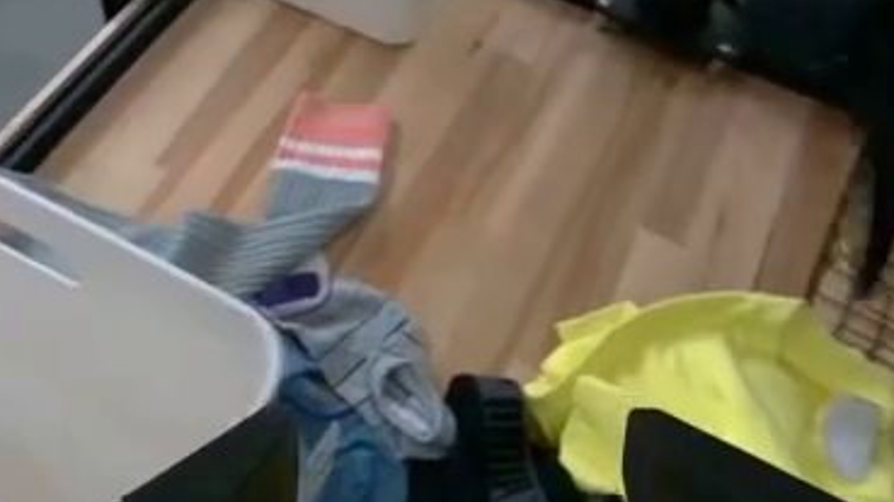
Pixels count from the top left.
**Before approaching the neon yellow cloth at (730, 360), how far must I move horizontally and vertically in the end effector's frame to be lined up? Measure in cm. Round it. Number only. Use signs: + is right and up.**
19, -13

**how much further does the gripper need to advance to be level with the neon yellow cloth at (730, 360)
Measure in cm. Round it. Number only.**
34

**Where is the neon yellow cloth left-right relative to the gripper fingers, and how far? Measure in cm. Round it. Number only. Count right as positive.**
19

